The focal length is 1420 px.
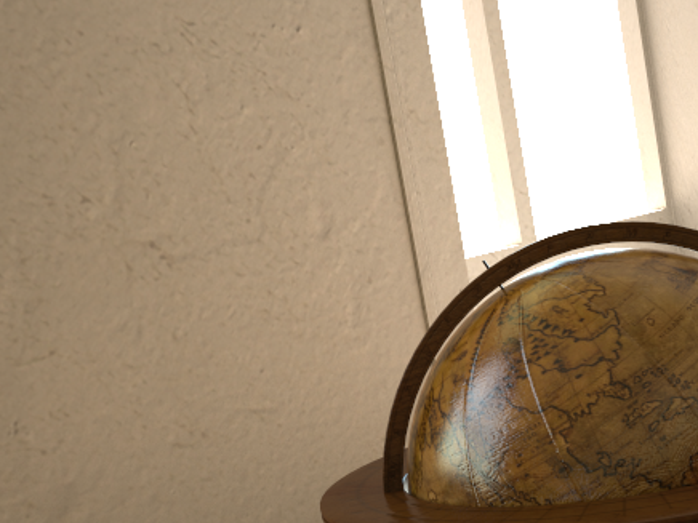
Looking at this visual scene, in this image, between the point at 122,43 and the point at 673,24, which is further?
the point at 673,24

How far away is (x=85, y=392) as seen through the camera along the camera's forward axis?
510 cm

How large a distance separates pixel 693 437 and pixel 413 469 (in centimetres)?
60

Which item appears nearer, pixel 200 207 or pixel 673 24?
pixel 200 207

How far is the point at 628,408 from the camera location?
8.17 feet

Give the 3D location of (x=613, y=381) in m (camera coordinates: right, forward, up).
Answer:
(0.47, 2.51, -0.21)

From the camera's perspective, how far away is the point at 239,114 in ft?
19.2

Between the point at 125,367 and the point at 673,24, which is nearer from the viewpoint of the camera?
the point at 125,367

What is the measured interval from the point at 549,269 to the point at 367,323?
3.49 metres

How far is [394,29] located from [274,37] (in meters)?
0.93

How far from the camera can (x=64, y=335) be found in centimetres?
506

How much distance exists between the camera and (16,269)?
495 centimetres

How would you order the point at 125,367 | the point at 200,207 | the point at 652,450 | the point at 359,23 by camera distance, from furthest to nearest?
the point at 359,23 → the point at 200,207 → the point at 125,367 → the point at 652,450

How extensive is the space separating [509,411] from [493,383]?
76 mm

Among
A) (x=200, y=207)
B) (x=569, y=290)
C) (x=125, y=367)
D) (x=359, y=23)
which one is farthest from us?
(x=359, y=23)

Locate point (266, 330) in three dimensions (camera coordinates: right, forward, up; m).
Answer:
(-0.34, 5.82, -0.28)

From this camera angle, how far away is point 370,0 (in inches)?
257

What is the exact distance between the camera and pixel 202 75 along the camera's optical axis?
5720mm

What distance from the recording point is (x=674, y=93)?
10387 mm

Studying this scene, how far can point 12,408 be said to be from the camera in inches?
191

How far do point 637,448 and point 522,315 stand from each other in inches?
14.6

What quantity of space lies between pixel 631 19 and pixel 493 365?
820 centimetres

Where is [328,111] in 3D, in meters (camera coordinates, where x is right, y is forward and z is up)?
(-0.08, 6.26, 0.64)
